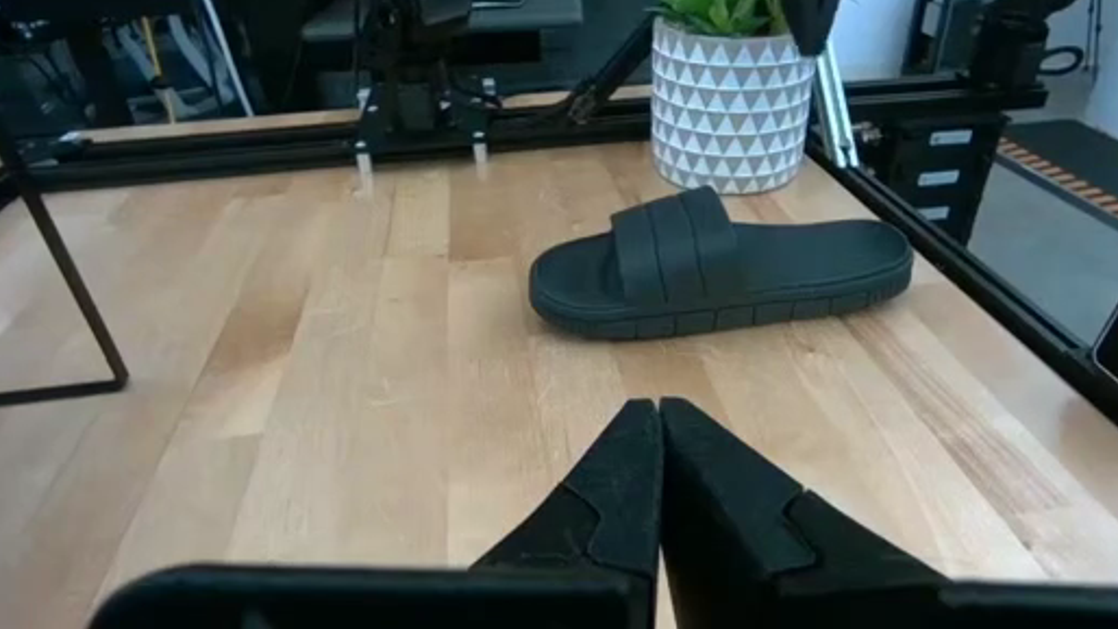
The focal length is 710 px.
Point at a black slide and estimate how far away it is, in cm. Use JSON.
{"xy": [727, 270], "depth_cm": 40.5}
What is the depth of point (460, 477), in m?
0.335
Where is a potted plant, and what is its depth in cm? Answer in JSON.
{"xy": [729, 83], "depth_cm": 55.8}
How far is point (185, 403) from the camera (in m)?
0.389
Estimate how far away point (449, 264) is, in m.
0.512
